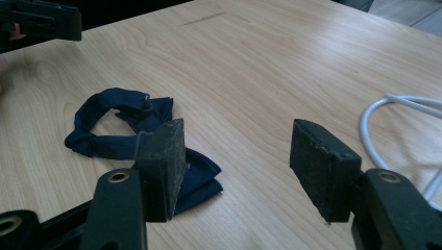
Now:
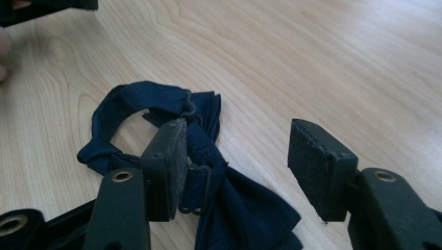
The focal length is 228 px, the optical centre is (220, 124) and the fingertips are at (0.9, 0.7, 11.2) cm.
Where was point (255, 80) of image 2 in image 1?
[201, 89]
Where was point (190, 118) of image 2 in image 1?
[149, 113]
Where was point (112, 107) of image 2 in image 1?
[90, 109]
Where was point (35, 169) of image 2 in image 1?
[30, 155]
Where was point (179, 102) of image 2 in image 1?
[141, 102]
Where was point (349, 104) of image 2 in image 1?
[267, 102]
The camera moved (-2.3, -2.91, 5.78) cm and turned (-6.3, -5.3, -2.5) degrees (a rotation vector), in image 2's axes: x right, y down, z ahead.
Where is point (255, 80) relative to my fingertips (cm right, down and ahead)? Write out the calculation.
Match in image 1: (201, 89)
Lens distortion: small
Without the rotation = (201, 89) rotated by (6.3, 5.3, 2.5) degrees = (224, 63)
Parallax in x = 224 − 255 = -31 px
Pixels from centre = 224 − 220 = 4 px
Depth = (focal length × move right − pixels from centre × move ahead) ÷ parallax = (228 × (-2.3) − 4 × 5.78) ÷ (-31) = (-524.4 − 23.12) ÷ (-31) = -547.52 ÷ (-31) = 17.7 cm
Right of the camera = (x − centre x) × depth ÷ focal length = (255 − 220) × 17.7 ÷ 228 = 2.7 cm
Down from the camera = (y − centre y) × depth ÷ focal length = (80 − 124) × 17.7 ÷ 228 = -3.4 cm
From the fingertips = (right, down, depth) − fingertips = (2.7, -3.4, 17.7) − (0.9, 0.7, 11.2) = (1.8, -4.1, 6.5) cm
Between the fingers? no
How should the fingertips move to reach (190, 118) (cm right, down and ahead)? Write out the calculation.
Match in image 1: (149, 113)
Lens distortion: small
Without the rotation = (149, 113) rotated by (6.3, 5.3, 2.5) degrees = (172, 86)
Parallax in y = 86 − 118 = -32 px
Pixels from centre = 86 − 124 = -38 px
Depth = (focal length × move down − pixels from centre × move ahead) ÷ parallax = (228 × (-2.91) − (-38) × 5.78) ÷ (-32) = (-663.48 − (-219.64)) ÷ (-32) = -443.84 ÷ (-32) = 13.9 cm
Right of the camera = (x − centre x) × depth ÷ focal length = (190 − 220) × 13.9 ÷ 228 = -1.8 cm
Down from the camera = (y − centre y) × depth ÷ focal length = (118 − 124) × 13.9 ÷ 228 = -0.4 cm
From the fingertips = (right, down, depth) − fingertips = (-1.8, -0.4, 13.9) − (0.9, 0.7, 11.2) = (-2.7, -1.1, 2.7) cm
Between the fingers? no
